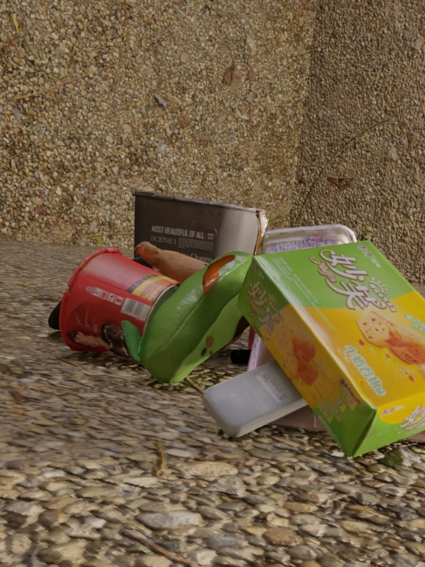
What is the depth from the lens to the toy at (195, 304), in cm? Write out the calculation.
Opposite edges: (174, 251), (174, 383)
Actual size parallel to the image plane: about 15.6 cm
Size in the image = 383 - 251 = 132 px
Focal length: about 720 px
Depth = focal length * actual size / size in the image = 720 * 15.6 / 132 = 85.1 cm
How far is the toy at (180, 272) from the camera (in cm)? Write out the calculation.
Opposite edges: (143, 241), (245, 329)
Actual size parallel to the image plane: about 18.5 cm
Size in the image = sqrt((245 - 143)^2 + (329 - 241)^2) = 135 px
Depth = focal length * actual size / size in the image = 720 * 18.5 / 135 = 98.7 cm
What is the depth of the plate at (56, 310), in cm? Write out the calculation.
Opposite edges: (49, 326), (145, 262)
Actual size parallel to the image plane: about 16.5 cm
Size in the image = sqrt((145 - 49)^2 + (326 - 262)^2) = 115 px
Depth = focal length * actual size / size in the image = 720 * 16.5 / 115 = 103.3 cm
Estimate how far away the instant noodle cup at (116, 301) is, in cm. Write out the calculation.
Opposite edges: (126, 257), (73, 350)
Actual size parallel to the image plane: about 13.4 cm
Size in the image = sqrt((126 - 73)^2 + (350 - 257)^2) = 107 px
Depth = focal length * actual size / size in the image = 720 * 13.4 / 107 = 90.2 cm
